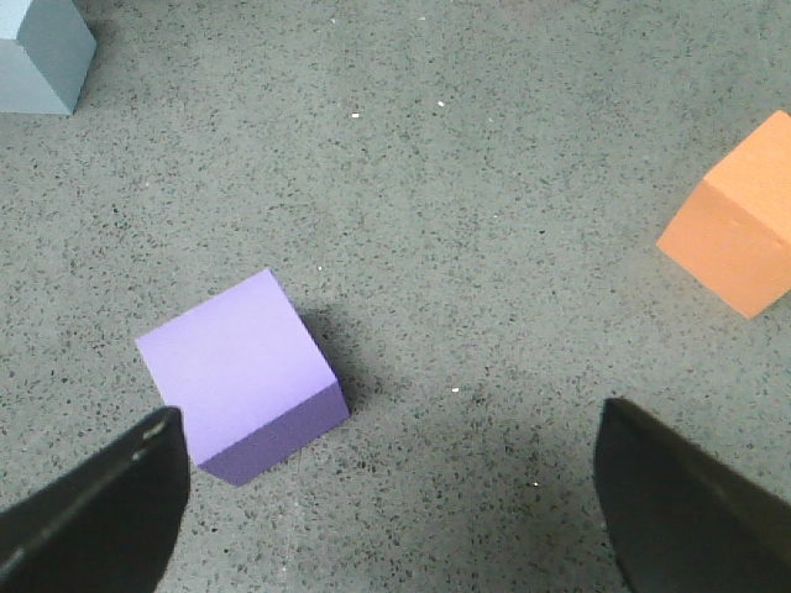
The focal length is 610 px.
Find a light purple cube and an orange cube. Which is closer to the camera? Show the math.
Light purple cube: at (251, 382), depth ≈ 24.0 cm
Orange cube: at (729, 235), depth ≈ 28.4 cm
Depths: 24.0 < 28.4
Closer to the camera: light purple cube
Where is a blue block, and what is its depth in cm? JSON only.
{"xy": [47, 46], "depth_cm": 34.9}
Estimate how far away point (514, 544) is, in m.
0.268
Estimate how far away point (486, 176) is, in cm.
35.1
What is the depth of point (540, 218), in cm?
33.8
